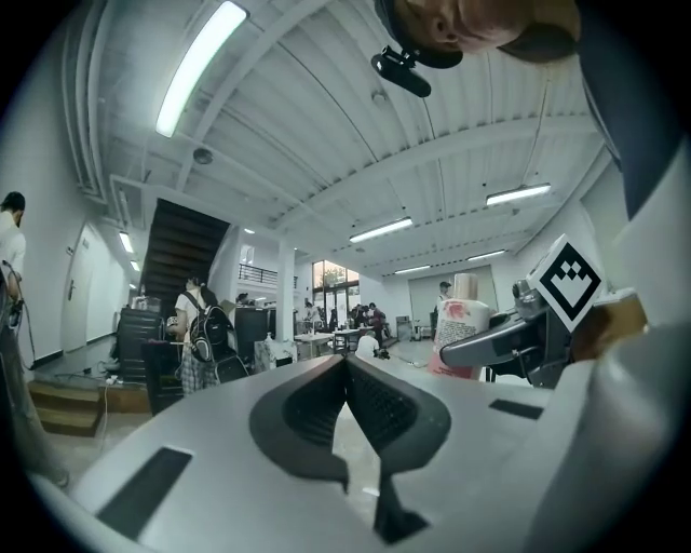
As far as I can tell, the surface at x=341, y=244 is 4.2 m from the camera.
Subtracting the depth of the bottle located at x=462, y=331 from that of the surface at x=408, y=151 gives 1.4 m.
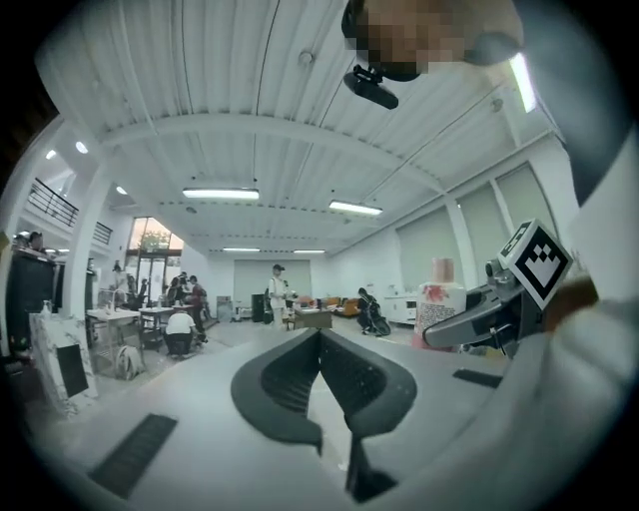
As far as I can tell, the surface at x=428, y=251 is 3.2 m from the camera.
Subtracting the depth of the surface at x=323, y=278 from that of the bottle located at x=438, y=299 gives -6.4 m.
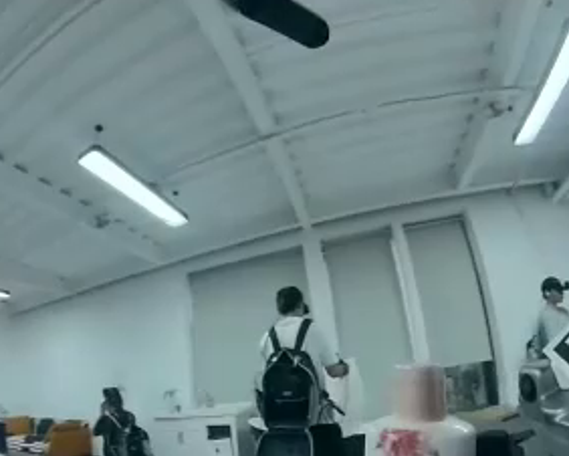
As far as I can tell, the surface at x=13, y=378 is 3.7 m from the camera.
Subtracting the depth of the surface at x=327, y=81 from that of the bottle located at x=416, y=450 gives -2.1 m.
